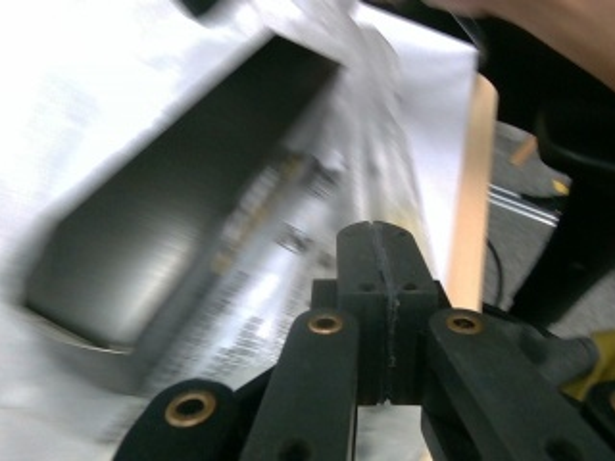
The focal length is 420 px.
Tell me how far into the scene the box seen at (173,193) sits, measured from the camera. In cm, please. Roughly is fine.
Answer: 16 centimeters
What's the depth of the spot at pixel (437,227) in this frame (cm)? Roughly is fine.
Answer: 26 centimeters
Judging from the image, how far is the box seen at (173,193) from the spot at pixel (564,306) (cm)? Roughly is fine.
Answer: 46 centimeters
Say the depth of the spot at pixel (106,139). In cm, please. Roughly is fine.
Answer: 24 centimeters
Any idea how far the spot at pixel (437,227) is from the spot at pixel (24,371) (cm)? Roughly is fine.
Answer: 22 centimeters
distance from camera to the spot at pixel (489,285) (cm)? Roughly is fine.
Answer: 110 centimeters
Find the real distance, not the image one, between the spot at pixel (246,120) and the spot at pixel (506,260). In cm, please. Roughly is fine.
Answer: 115 centimeters
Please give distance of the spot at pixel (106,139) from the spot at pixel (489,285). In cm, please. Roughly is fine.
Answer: 107 centimeters
